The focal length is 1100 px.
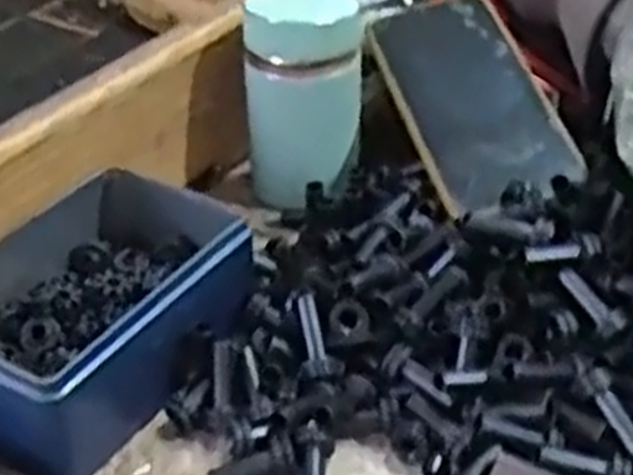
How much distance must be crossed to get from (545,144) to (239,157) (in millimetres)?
192

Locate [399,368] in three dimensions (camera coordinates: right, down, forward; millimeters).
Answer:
(37, 58, 487)

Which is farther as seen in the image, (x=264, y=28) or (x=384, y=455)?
(x=264, y=28)

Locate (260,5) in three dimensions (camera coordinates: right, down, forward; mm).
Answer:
(-31, -128, 606)

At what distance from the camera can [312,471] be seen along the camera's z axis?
46.5 centimetres

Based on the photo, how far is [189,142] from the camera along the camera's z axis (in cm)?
64.2

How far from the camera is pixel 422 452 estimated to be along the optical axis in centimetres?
47.5

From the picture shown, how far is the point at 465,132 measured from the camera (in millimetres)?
603

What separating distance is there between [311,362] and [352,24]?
21.0cm

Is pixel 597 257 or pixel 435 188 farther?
pixel 435 188

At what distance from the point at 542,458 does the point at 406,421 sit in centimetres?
6.0

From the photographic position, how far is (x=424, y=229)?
55.1cm

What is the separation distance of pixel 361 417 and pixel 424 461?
0.110 ft

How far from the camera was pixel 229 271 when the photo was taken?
0.526 metres

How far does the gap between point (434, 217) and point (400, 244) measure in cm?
3.5

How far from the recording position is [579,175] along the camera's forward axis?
0.577 metres

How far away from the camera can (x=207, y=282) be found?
51.0 cm

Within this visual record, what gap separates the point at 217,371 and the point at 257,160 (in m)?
0.189

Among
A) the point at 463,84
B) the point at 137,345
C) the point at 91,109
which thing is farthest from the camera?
the point at 463,84

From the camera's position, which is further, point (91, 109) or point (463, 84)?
point (463, 84)

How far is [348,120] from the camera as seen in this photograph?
636 millimetres

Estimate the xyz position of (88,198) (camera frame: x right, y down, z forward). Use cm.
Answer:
(-12.0, -2.0, 57.6)

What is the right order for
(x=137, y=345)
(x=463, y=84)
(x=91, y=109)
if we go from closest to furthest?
(x=137, y=345) → (x=91, y=109) → (x=463, y=84)
